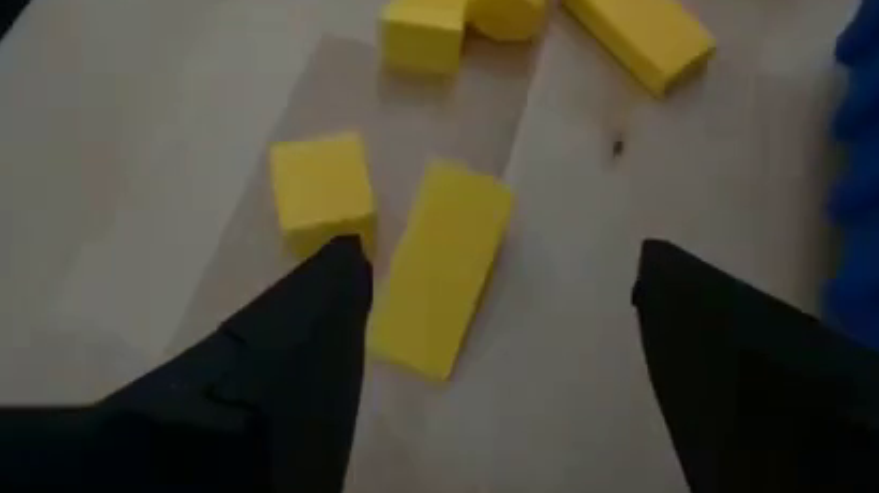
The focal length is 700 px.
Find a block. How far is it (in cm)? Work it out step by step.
Pixel: (438, 266)
Edge pixels: (404, 367), (477, 172)
Span in pixels = sqrt((477 - 404)**2 + (367 - 172)**2) = 208 px
True span ~ 6.6 cm
Distance = focal length * true span / span in pixels = 700 * 6.6 / 208 = 22.2 cm
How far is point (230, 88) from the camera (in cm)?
26.6
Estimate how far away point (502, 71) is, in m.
0.277
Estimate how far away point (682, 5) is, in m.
0.298
